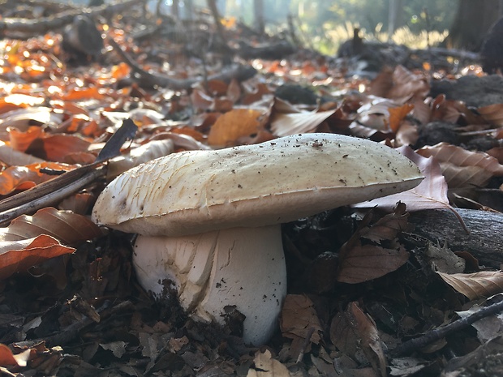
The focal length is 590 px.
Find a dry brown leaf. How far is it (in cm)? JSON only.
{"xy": [419, 192], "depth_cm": 30.0}
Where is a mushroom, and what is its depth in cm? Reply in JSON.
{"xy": [241, 216], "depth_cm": 23.8}
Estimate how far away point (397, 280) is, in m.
0.287
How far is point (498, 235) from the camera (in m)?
0.276
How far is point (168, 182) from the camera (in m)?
0.256
